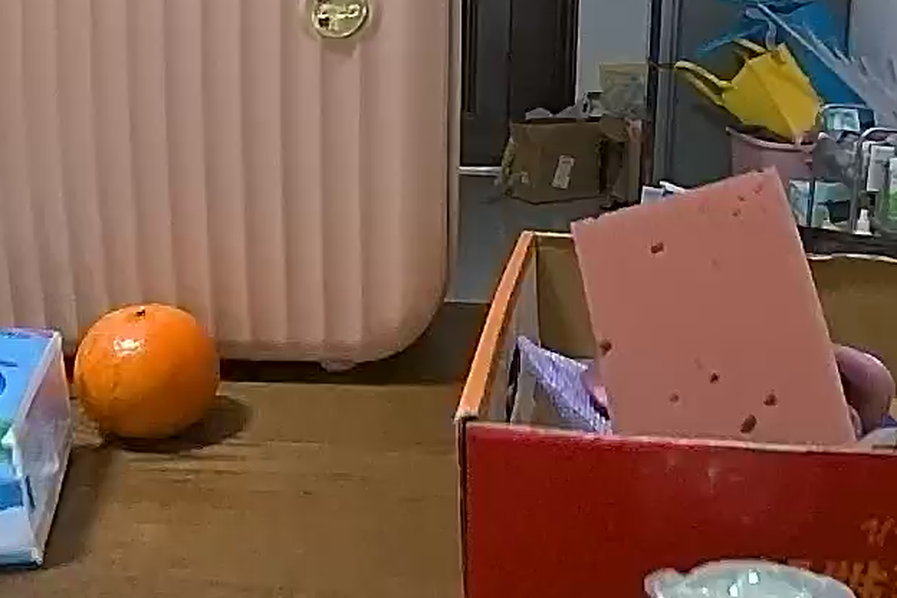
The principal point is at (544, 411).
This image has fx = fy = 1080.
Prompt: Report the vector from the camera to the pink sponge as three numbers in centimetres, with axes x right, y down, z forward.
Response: (5.4, -2.4, 32.3)

